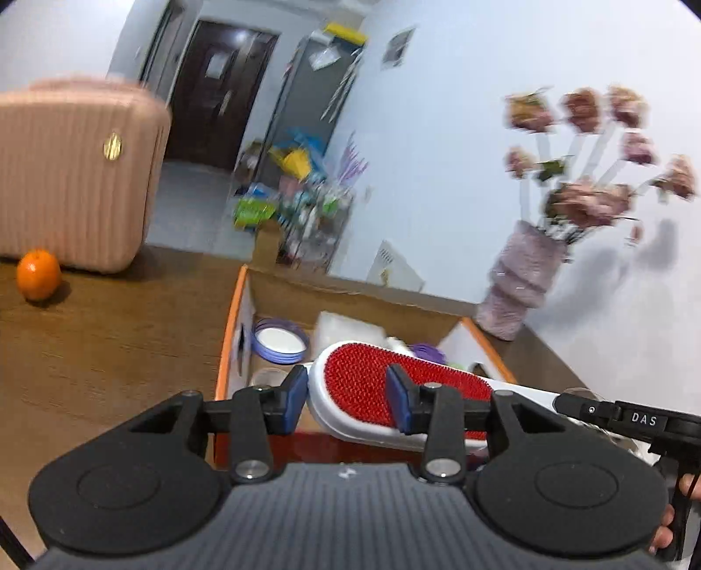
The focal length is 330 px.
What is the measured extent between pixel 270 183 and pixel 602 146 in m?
2.750

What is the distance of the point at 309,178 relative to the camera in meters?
2.233

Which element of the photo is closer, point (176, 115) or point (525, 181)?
point (525, 181)

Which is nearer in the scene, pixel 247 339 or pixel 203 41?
pixel 247 339

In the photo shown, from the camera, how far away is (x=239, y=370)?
0.912ft

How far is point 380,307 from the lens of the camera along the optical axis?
17.44 inches

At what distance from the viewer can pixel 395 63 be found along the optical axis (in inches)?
71.16

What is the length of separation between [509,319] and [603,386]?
0.987 feet

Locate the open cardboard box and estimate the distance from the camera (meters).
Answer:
(232, 333), 0.270 meters

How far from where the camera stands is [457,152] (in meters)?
1.203

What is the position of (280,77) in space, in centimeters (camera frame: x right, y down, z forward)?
(-94.2, -292.6, 371.0)

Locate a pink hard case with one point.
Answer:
(75,175)

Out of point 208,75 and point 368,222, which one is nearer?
point 368,222

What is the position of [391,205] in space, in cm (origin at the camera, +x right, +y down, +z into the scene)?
(21.6, -44.0, 162.3)

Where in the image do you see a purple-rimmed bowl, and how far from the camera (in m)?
(281, 340), 0.385 m

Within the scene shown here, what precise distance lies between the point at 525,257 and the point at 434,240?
71.8 cm

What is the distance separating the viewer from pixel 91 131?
0.826 feet

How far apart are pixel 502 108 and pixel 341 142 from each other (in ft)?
5.623

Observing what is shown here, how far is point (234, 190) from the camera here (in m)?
3.476

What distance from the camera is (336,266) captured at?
6.986ft
